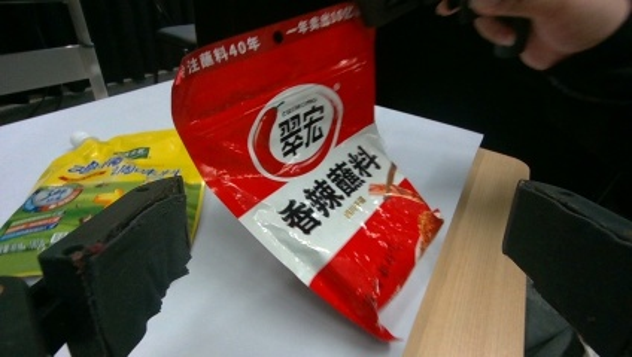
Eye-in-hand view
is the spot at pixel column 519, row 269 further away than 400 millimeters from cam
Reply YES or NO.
NO

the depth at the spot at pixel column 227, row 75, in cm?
18.9 centimeters

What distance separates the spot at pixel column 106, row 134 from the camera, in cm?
38.9 centimeters

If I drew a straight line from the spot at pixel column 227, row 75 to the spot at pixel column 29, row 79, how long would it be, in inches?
70.6 inches

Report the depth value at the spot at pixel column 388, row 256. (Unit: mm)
228 millimeters

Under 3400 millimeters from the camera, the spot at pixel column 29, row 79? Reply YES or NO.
YES

